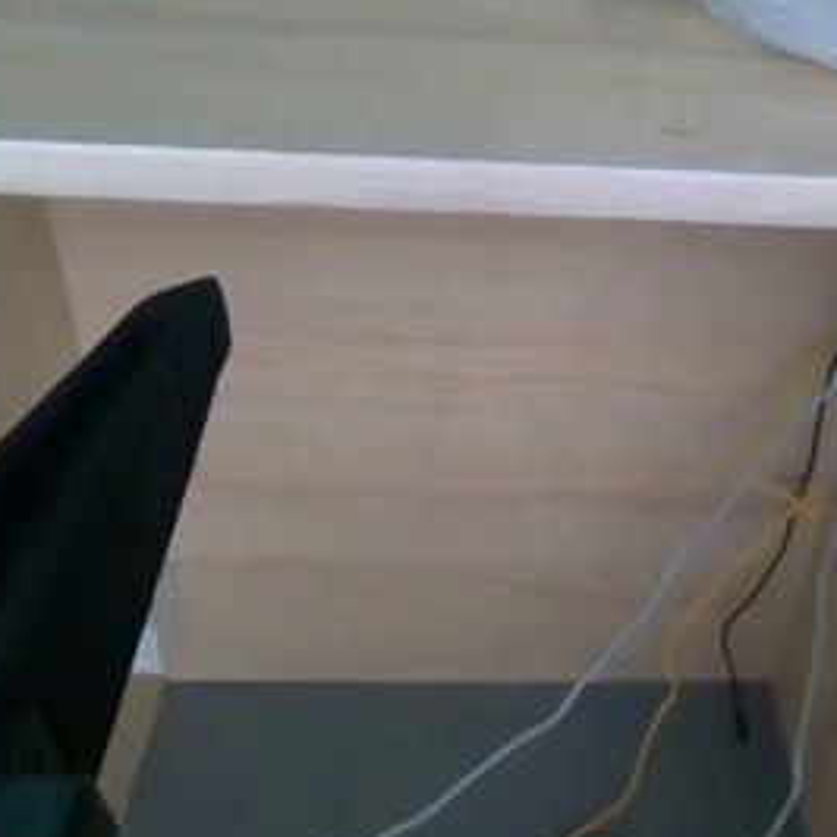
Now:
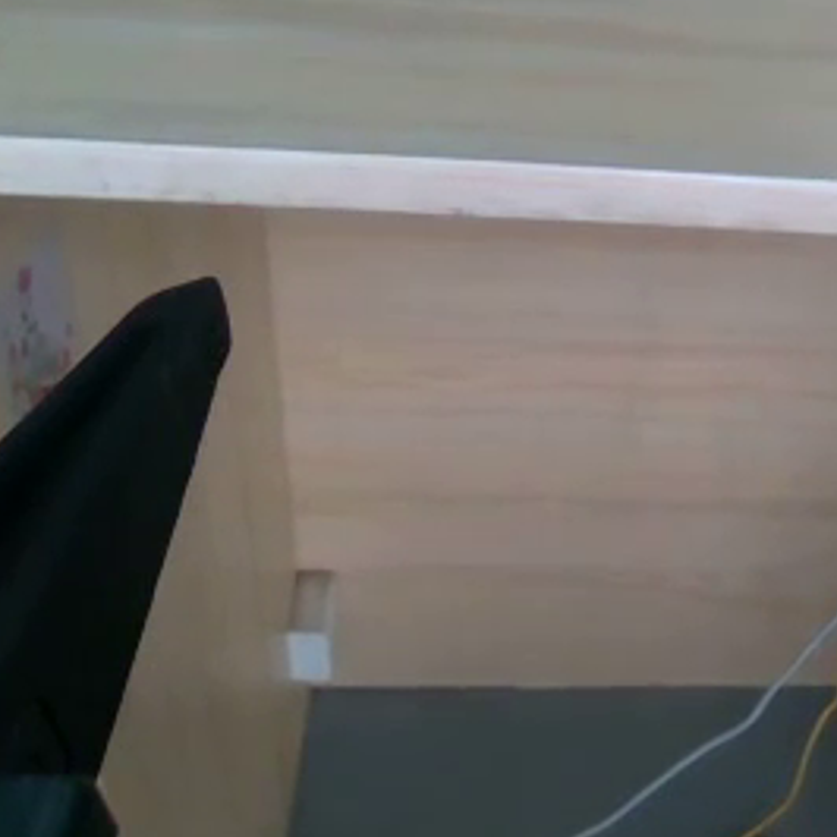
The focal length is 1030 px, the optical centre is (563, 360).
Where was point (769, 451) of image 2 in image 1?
[586, 443]
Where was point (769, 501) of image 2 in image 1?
[595, 494]
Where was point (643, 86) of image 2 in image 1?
[71, 58]
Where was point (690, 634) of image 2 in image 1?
[536, 627]
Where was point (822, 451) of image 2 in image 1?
[641, 443]
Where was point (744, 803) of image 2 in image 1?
[582, 798]
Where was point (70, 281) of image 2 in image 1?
out of view
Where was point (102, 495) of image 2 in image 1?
on the gripper
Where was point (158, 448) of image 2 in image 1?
on the gripper
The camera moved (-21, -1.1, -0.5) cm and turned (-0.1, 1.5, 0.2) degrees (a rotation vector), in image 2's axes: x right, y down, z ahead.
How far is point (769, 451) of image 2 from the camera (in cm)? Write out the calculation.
In image 1: (586, 443)
Lens distortion: small
Corrected for the turn = (586, 443) rotated by (0.1, -1.5, -0.2) degrees = (559, 441)
Parallax in x = 559 − 769 = -210 px
Pixels from centre = 559 − 563 = -4 px
Depth = (focal length × move right − pixels from centre × move ahead) ÷ parallax = (1030 × (-21) − (-4) × (-0.5)) ÷ (-210) = (-21630 − 2) ÷ (-210) = -21632 ÷ (-210) = 103.0 cm
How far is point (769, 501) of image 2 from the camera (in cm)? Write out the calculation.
In image 1: (595, 494)
Lens distortion: small
Corrected for the turn = (595, 494) rotated by (0.1, -1.5, -0.2) degrees = (568, 492)
Parallax in x = 568 − 769 = -201 px
Pixels from centre = 568 − 563 = 5 px
Depth = (focal length × move right − pixels from centre × move ahead) ÷ parallax = (1030 × (-21) − 5 × (-0.5)) ÷ (-201) = (-21630 − (-2.5)) ÷ (-201) = -21627.5 ÷ (-201) = 107.6 cm
